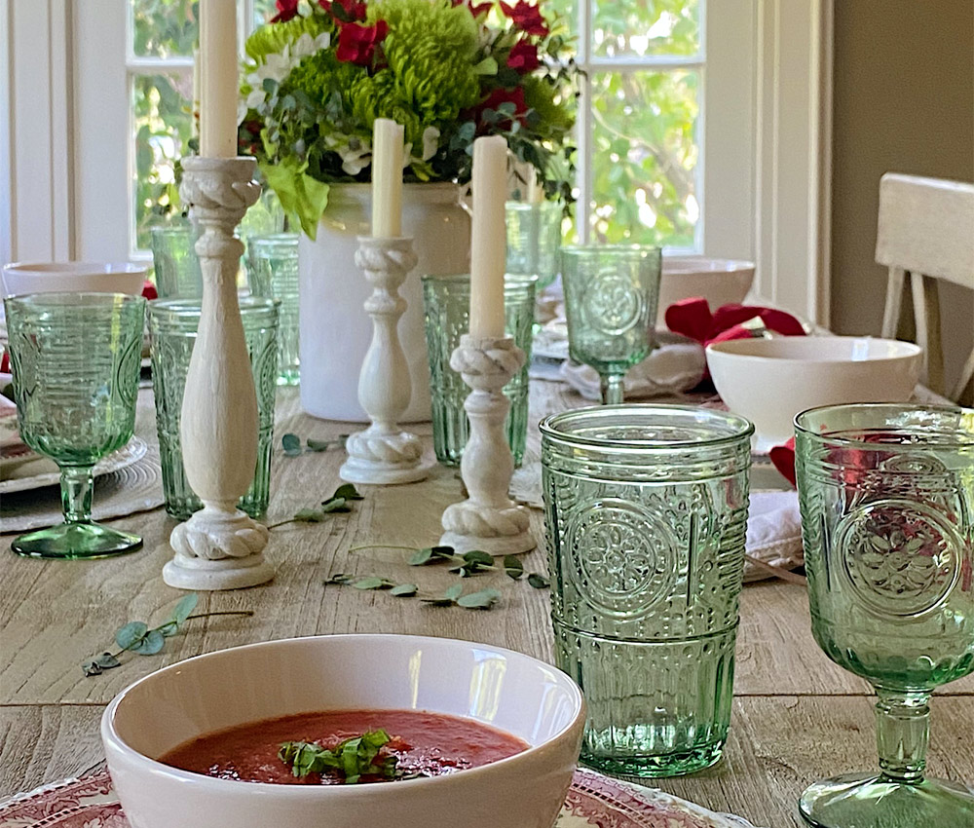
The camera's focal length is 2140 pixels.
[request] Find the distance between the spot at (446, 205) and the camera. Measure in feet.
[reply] 5.2 ft
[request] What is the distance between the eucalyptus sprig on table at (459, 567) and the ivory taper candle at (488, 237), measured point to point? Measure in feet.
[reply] 0.6 ft
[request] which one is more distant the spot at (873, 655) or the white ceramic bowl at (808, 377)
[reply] the white ceramic bowl at (808, 377)
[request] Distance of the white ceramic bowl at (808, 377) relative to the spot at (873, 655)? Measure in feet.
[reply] 1.7 ft
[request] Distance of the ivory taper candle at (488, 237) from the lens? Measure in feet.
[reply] 4.0 ft
